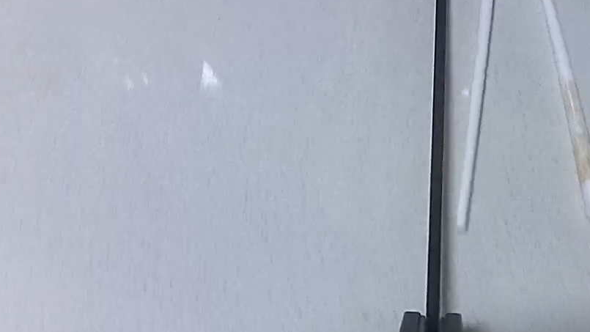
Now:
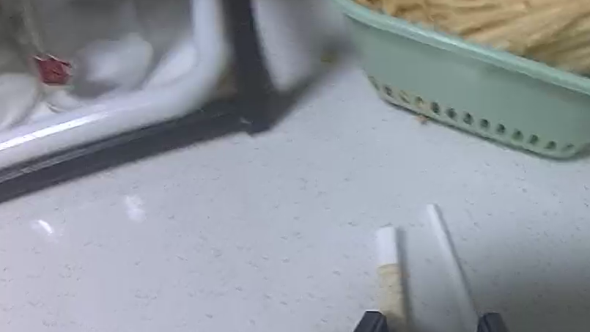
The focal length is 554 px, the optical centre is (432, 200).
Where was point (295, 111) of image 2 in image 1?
out of view
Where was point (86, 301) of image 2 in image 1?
out of view
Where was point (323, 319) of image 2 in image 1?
out of view
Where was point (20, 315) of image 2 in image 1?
out of view
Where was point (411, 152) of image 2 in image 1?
out of view
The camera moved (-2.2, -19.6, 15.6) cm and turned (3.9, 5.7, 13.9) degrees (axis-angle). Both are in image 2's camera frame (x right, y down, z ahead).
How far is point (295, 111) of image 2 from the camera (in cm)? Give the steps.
Match in image 1: out of view, so can't triangulate
Depth by eye ≈ 23.7 cm
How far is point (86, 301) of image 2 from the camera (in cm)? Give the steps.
Match in image 1: out of view, so can't triangulate
Depth by eye ≈ 17.2 cm
